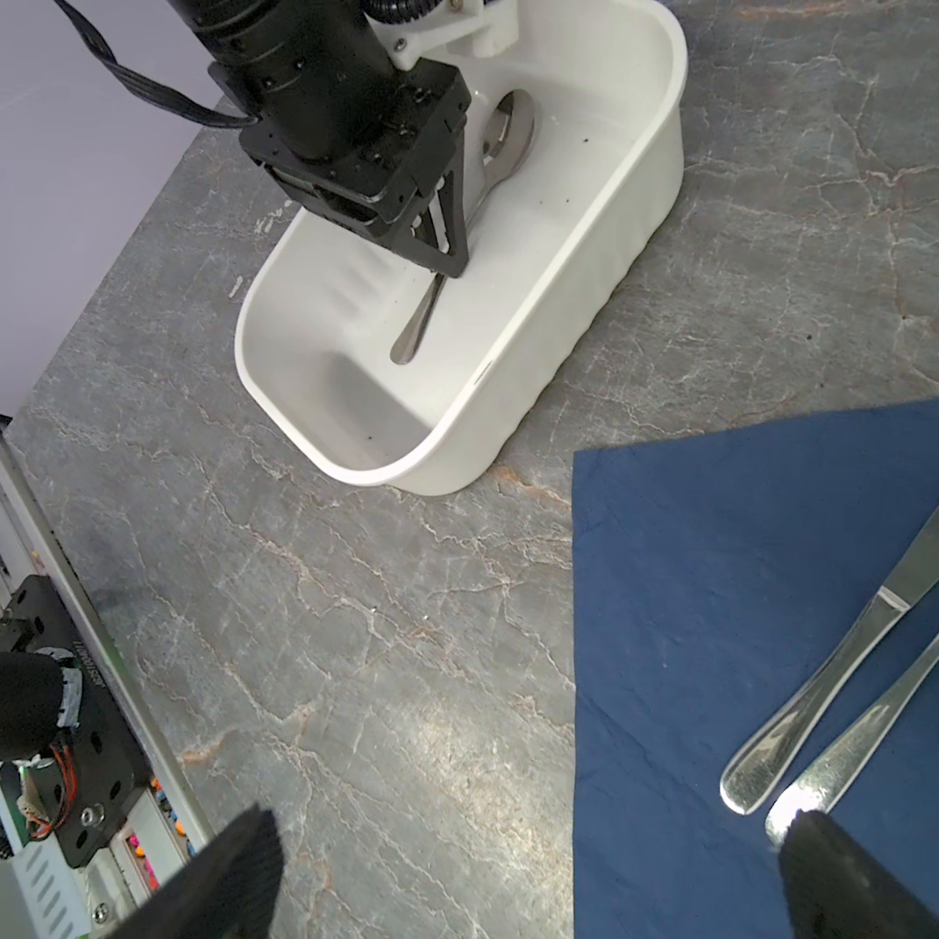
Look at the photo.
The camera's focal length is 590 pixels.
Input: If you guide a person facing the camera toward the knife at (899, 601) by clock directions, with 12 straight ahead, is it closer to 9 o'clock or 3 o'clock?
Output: 9 o'clock
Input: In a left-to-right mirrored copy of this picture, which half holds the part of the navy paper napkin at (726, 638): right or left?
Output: left
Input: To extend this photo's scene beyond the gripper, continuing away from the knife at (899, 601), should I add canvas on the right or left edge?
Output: left
